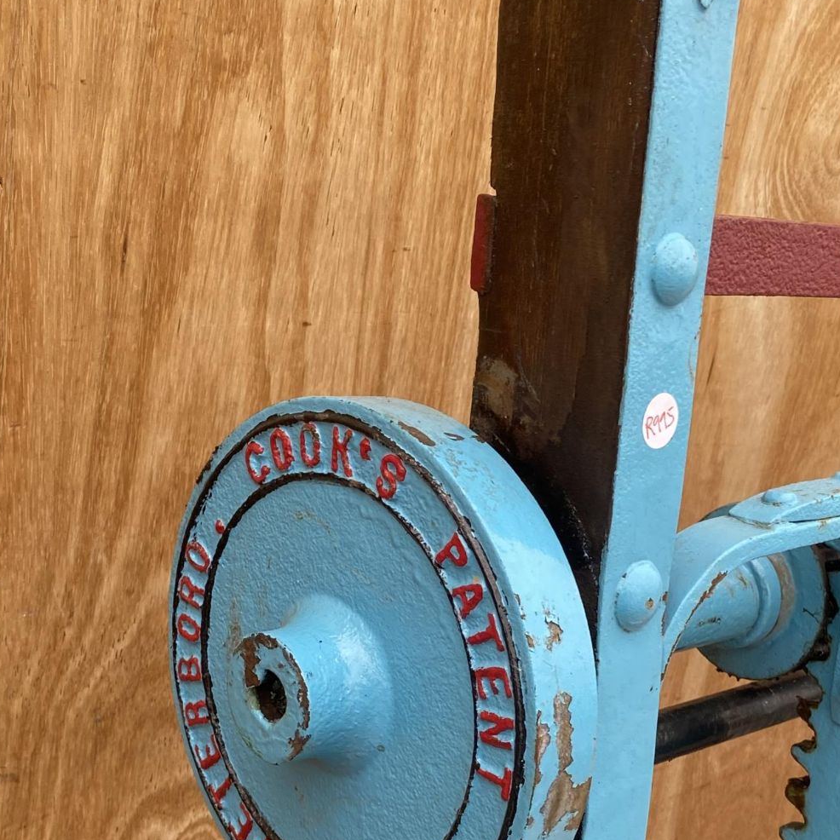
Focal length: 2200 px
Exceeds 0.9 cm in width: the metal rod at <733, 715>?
yes
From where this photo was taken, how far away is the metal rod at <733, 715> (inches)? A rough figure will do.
In camera coordinates, the metal rod at <733, 715> has a depth of 37 in.
